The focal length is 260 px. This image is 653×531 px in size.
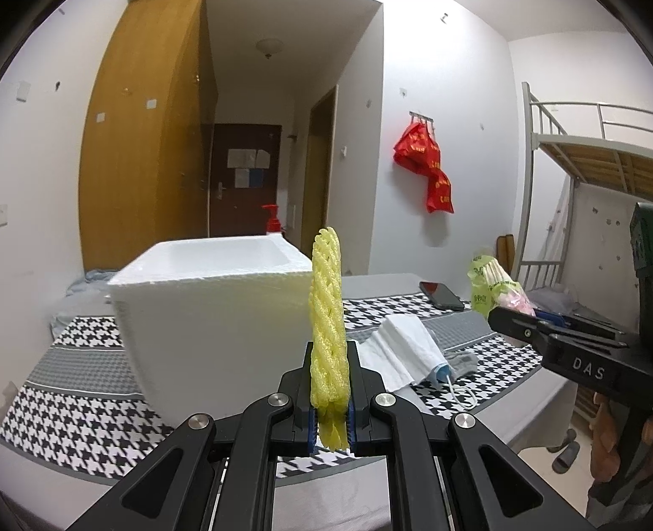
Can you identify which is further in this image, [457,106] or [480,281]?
[457,106]

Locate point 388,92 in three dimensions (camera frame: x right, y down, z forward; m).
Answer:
(0.382, -1.105, 1.349)

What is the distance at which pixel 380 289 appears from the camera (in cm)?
65.1

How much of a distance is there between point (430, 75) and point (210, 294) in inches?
80.08

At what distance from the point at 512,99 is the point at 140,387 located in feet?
10.13

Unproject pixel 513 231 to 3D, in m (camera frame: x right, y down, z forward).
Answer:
(1.837, -0.363, 2.067)

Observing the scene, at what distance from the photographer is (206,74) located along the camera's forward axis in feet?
6.36

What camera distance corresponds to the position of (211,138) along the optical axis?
3.29m

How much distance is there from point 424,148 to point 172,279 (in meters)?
1.58

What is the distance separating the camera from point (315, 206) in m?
2.95

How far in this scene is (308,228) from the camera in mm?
3034

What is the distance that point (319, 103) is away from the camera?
7.911 feet

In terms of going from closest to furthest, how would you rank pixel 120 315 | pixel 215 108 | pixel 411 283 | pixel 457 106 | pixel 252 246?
1. pixel 120 315
2. pixel 252 246
3. pixel 411 283
4. pixel 457 106
5. pixel 215 108

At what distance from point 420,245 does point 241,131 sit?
10.507ft

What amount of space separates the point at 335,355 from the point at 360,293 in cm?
54.4

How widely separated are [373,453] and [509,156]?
106.31 inches

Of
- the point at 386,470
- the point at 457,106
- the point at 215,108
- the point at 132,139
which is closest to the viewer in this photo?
the point at 386,470

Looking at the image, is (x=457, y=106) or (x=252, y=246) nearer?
(x=252, y=246)

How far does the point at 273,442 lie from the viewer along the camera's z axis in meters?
0.06

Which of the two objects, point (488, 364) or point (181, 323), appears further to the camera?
point (488, 364)

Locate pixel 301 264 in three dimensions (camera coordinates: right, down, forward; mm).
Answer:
(-20, -1, 212)

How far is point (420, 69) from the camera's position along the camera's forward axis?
4.455 feet

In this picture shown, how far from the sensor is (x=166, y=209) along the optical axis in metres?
1.43
